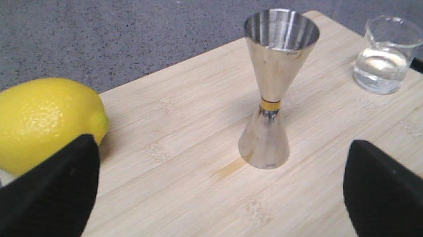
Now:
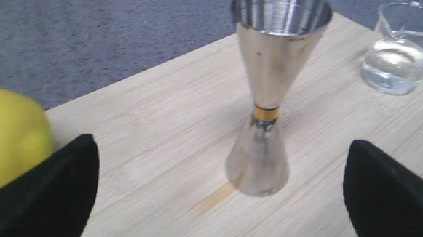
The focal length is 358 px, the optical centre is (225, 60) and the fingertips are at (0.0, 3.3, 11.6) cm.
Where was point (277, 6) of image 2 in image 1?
[279, 25]
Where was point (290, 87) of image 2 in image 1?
[289, 86]
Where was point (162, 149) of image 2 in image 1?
[188, 130]
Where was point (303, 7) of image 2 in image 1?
[299, 26]
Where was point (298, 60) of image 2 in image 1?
[294, 67]
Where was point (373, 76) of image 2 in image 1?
[362, 78]
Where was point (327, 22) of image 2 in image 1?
[316, 40]
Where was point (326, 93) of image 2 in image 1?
[322, 90]
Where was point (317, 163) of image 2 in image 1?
[312, 145]
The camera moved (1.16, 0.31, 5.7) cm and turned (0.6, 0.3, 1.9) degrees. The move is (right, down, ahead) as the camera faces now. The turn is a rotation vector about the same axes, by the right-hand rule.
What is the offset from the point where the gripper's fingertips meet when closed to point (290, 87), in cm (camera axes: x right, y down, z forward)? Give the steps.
Same point in image 1: (289, 86)
Lens distortion: small
With the camera's turn undone = (289, 86) rotated by (-0.6, -0.3, -1.9) degrees = (288, 88)
Disparity in x = 288 - 290 = -2 px, too small to triangulate
Depth by eye ≈ 18.5 cm
Right of the camera = (x - centre x) · depth / focal length = (290 - 225) · 18.5 / 358 = 3.4 cm
Down from the camera = (y - centre y) · depth / focal length = (87 - 60) · 18.5 / 358 = 1.4 cm
From the fingertips = (right, down, depth) - fingertips = (3.4, 1.4, 18.5) - (0.0, 3.3, 11.6) = (3.4, -1.9, 6.9) cm
If I closed now, would that point be between the fingertips? no
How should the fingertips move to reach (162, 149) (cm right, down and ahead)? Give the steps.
Same point in image 1: (188, 130)
Lens distortion: small
With the camera's turn undone = (188, 130) rotated by (-0.6, -0.3, -1.9) degrees = (188, 135)
Disparity in x = 188 - 162 = 26 px
Pixels from centre = 188 - 225 = -37 px
Depth = (focal length · move right - pixels from centre · move ahead) / disparity = (358 · 1.16 - (-37) · 5.7) / 26 = (415.28 - (-210.9)) / 26 = 626.18 / 26 = 24.1 cm
Right of the camera = (x - centre x) · depth / focal length = (162 - 225) · 24.1 / 358 = -4.2 cm
Down from the camera = (y - centre y) · depth / focal length = (149 - 60) · 24.1 / 358 = 6.0 cm
From the fingertips = (right, down, depth) - fingertips = (-4.2, 6.0, 24.1) - (0.0, 3.3, 11.6) = (-4.2, 2.7, 12.5) cm
If I closed now, would that point be between the fingertips? no
